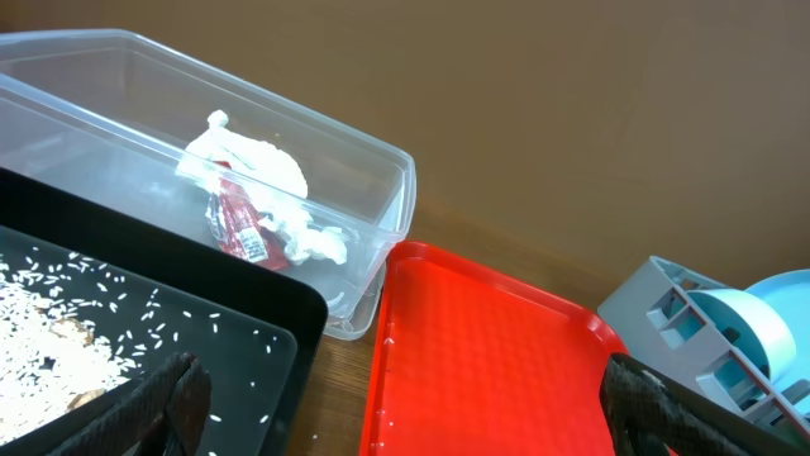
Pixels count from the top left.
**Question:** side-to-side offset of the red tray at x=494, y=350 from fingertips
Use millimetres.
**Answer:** Maybe 85mm right.

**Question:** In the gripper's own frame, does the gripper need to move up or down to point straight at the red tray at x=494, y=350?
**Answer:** You'd move down.

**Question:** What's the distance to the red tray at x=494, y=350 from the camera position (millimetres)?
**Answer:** Looks like 395mm.

